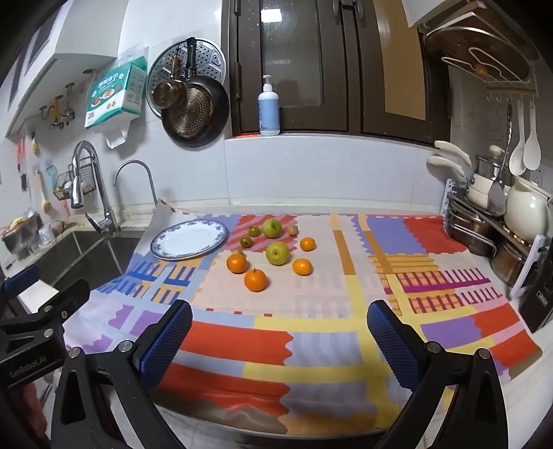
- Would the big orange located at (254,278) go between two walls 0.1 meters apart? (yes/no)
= Yes
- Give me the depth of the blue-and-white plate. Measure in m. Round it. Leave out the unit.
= 0.55
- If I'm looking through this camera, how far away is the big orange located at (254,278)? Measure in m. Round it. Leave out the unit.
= 0.36
